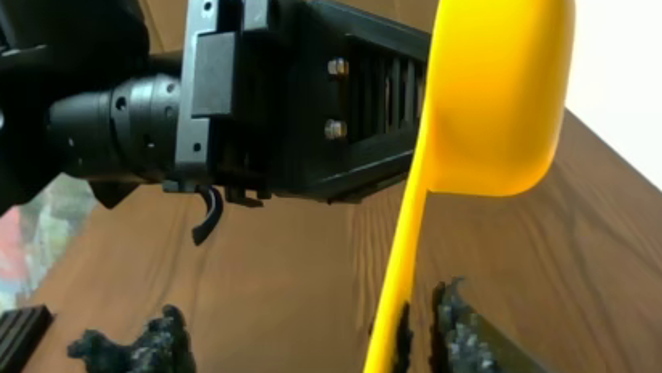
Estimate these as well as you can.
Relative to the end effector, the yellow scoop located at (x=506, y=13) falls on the right.
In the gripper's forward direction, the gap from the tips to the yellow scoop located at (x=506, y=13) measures 48 mm.
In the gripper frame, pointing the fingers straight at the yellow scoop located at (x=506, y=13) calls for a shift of 48 mm right and 53 mm up.
